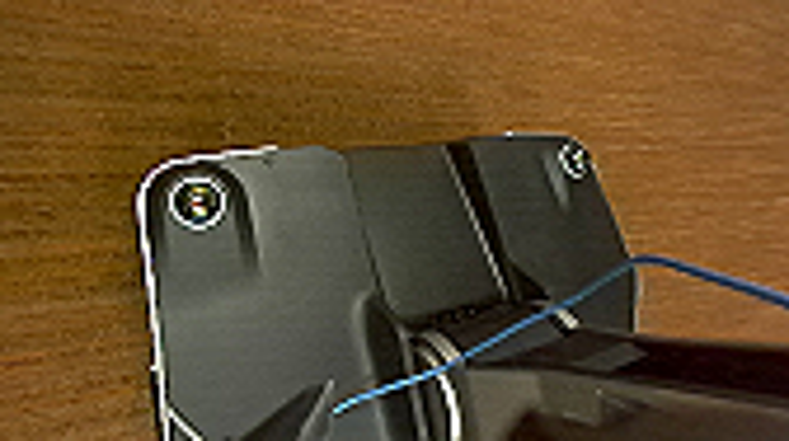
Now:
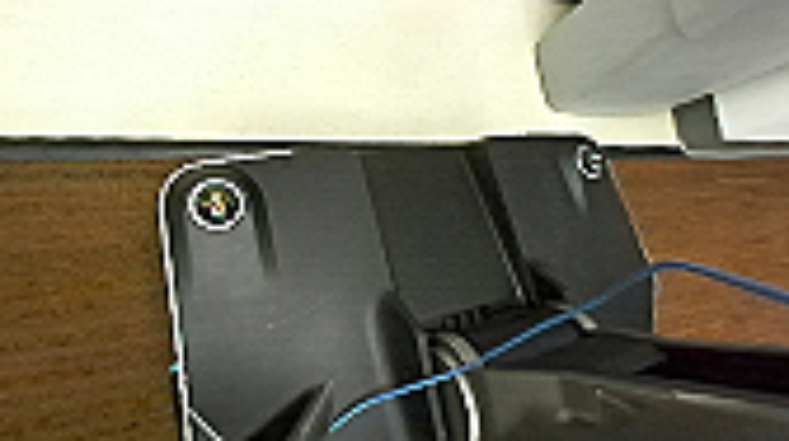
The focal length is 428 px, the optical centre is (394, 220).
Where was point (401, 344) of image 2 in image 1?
[384, 345]
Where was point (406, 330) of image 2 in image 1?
[389, 331]
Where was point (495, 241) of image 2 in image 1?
[481, 241]
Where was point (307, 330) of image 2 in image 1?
[290, 330]
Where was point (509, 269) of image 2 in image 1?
[494, 269]
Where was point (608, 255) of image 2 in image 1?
[590, 254]
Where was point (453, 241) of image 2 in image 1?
[437, 240]
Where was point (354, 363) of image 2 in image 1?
[337, 363]
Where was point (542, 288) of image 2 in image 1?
[525, 287]
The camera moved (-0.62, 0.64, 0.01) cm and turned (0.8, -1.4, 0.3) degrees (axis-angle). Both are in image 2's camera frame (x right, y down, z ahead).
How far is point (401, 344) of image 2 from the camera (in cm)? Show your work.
Same point in image 1: (384, 345)
Lens distortion: small
Without the rotation = (384, 345) rotated by (-0.8, 1.4, -0.3) degrees = (395, 352)
Disparity in y = 352 - 344 = 8 px, too small to triangulate
Depth ≈ 45.0 cm
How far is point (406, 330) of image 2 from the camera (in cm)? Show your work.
Same point in image 1: (389, 331)
Lens distortion: small
Without the rotation = (389, 331) rotated by (-0.8, 1.4, -0.3) degrees = (400, 337)
Disparity in y = 337 - 330 = 7 px, too small to triangulate
Depth ≈ 45.4 cm
